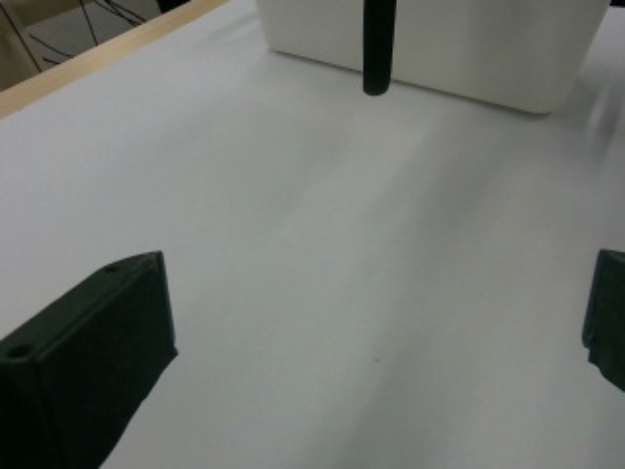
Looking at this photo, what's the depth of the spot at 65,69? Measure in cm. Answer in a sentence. The spot at 65,69 has a depth from the camera of 44.5 centimetres.
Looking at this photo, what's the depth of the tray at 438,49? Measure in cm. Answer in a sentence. The tray at 438,49 has a depth from the camera of 30.1 centimetres.
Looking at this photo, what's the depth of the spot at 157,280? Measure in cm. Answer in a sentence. The spot at 157,280 has a depth from the camera of 8.7 centimetres.
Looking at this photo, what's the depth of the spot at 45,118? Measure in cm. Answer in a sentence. The spot at 45,118 has a depth from the camera of 35.1 centimetres.
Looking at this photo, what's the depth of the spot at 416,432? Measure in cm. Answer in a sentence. The spot at 416,432 has a depth from the camera of 16.5 centimetres.
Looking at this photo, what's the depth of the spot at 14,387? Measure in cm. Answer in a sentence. The spot at 14,387 has a depth from the camera of 5.9 centimetres.
